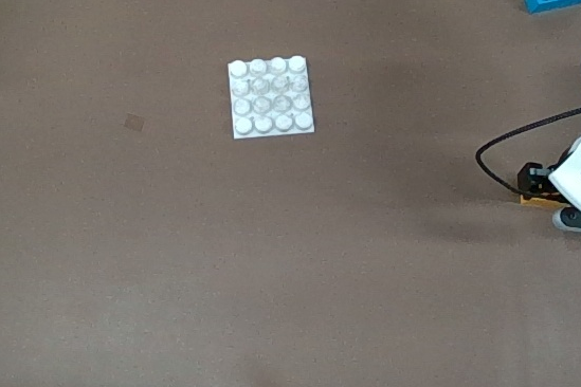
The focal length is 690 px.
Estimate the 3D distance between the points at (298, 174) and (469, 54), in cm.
35.4
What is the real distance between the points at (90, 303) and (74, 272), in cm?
5.3
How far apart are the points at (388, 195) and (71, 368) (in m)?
0.54
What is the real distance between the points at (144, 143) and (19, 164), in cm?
19.8
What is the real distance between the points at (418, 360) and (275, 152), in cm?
36.9
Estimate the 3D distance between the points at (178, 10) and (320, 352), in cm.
59.3
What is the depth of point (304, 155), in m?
1.09
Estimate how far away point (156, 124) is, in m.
1.11
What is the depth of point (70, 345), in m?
1.00
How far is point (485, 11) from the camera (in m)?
1.17
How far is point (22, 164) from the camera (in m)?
1.09
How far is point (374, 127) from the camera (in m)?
1.11
